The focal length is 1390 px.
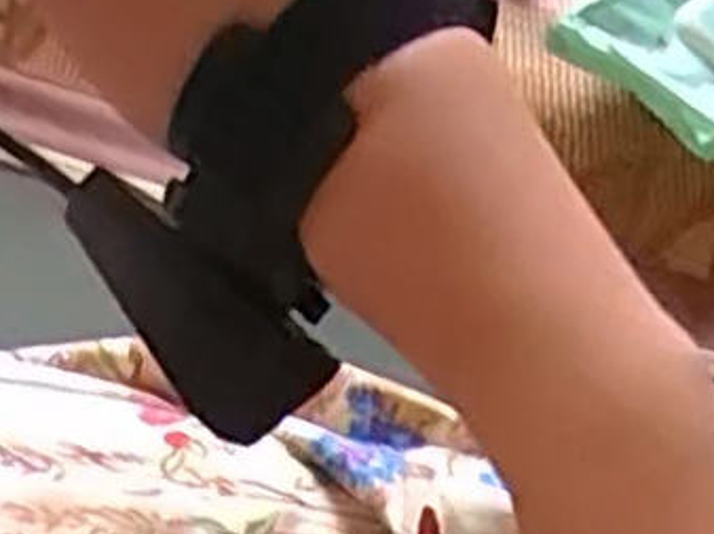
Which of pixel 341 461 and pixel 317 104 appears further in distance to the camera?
pixel 341 461

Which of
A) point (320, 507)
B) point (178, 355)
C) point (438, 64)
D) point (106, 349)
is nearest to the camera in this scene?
point (438, 64)

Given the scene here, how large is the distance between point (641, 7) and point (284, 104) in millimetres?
387

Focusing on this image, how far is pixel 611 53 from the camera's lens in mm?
621

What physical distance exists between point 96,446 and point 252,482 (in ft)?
0.193

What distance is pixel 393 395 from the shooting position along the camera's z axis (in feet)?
1.805

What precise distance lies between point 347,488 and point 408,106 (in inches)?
10.14

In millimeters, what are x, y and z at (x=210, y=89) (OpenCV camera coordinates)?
(-31, -38, 301)

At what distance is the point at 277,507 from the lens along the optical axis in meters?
0.501

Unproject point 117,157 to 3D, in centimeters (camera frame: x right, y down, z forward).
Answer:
(-11.1, -5.1, 65.7)

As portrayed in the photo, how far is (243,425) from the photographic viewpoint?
1.036 feet

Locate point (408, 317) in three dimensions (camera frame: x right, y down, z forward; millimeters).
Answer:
(11, 10, 283)

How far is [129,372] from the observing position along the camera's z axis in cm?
57.8

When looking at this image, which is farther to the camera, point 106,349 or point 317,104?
point 106,349

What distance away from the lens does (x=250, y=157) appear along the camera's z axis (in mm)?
304

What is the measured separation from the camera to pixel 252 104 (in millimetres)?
298

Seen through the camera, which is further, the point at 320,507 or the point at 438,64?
the point at 320,507

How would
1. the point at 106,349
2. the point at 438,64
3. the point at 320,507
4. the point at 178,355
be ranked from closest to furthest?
the point at 438,64 < the point at 178,355 < the point at 320,507 < the point at 106,349

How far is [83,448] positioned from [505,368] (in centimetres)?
27.7

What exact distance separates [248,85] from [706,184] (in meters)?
0.368

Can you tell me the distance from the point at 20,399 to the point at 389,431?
141mm

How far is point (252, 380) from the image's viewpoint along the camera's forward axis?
31.5 centimetres

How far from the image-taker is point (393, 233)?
277 millimetres
